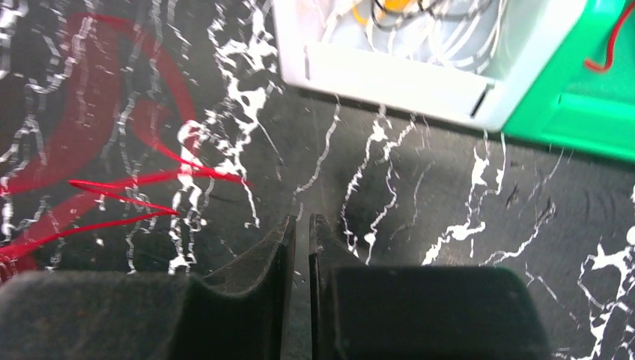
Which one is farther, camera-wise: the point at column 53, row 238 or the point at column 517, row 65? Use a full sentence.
In this photo, of the point at column 53, row 238 and the point at column 517, row 65, the more distant one is the point at column 53, row 238.
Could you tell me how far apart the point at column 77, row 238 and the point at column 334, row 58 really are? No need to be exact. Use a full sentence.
The point at column 77, row 238 and the point at column 334, row 58 are 26 centimetres apart.
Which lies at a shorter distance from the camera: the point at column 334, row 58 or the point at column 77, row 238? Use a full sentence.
Looking at the point at column 334, row 58 and the point at column 77, row 238, what sits nearer the lens is the point at column 334, row 58.
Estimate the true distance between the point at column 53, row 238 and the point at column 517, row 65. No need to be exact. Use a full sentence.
In the real scene, the point at column 53, row 238 and the point at column 517, row 65 are separated by 35 centimetres, point to point.
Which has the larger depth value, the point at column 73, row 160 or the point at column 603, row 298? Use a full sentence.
Looking at the point at column 73, row 160 and the point at column 603, row 298, the one further back is the point at column 73, row 160.
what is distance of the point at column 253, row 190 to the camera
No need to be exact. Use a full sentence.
Seen from the camera, the point at column 253, row 190 lies at a depth of 23 centimetres.
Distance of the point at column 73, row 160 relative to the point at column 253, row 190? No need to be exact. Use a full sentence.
From the point at column 253, row 190 to the point at column 73, row 160 it is 16 centimetres.
